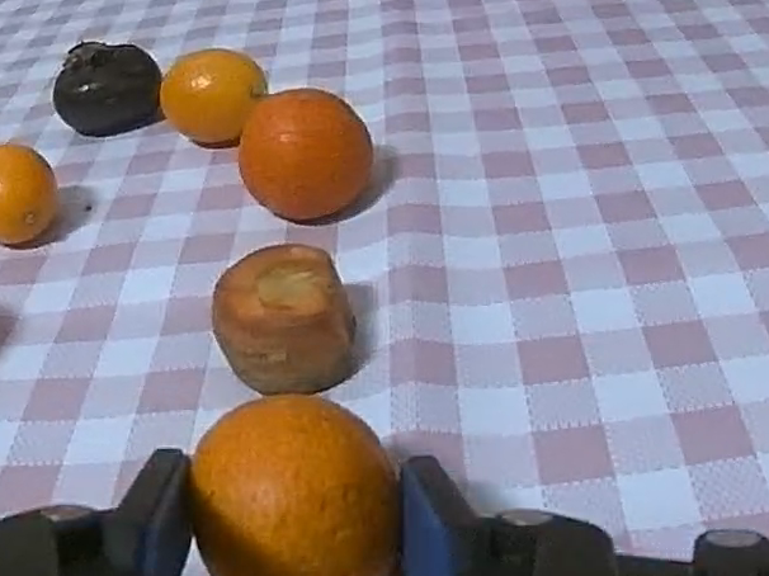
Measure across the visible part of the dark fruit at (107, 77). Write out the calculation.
Actual size ≈ 3.4 cm
Edge pixels: (104, 136), (110, 45)
Size in the image = √((110 − 104)² + (136 − 45)²) = 91 px
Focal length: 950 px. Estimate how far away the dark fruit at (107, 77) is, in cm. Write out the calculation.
Depth = focal length × actual size ÷ size in the image = 950 × 3.4 ÷ 91 = 35.5 cm
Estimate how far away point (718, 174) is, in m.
0.25
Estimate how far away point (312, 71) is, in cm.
36.3
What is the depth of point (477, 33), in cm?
36.6
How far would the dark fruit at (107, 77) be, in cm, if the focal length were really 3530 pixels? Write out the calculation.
Depth = focal length × actual size ÷ size in the image = 3530 × 3.4 ÷ 91 = 131.9 cm
